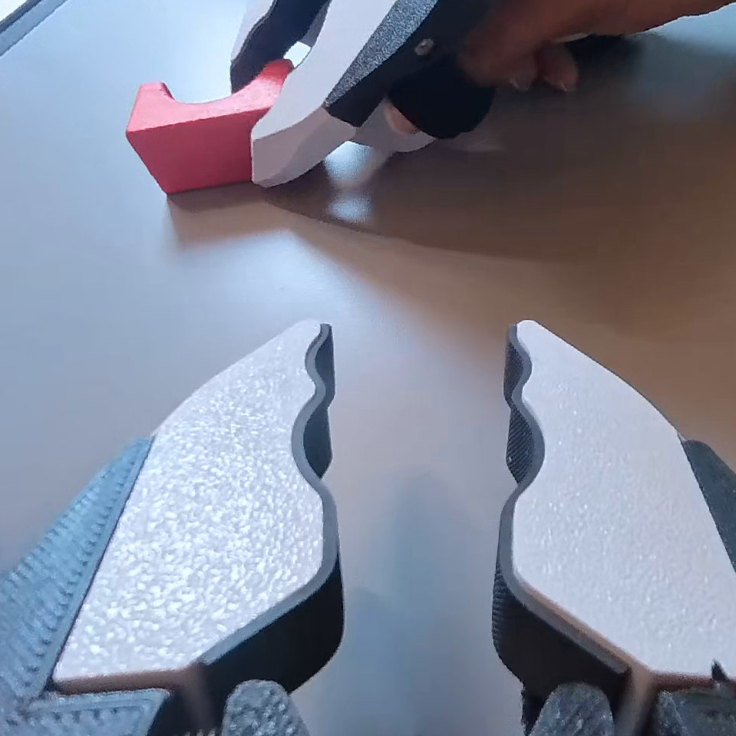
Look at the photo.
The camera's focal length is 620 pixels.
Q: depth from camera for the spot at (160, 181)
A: Roughly 25.0 cm
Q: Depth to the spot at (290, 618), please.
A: Roughly 6.9 cm
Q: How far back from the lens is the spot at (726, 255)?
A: Roughly 17.9 cm
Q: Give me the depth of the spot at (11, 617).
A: Roughly 7.1 cm
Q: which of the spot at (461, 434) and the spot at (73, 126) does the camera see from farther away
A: The spot at (73, 126)
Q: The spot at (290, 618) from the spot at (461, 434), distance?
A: Roughly 10.8 cm
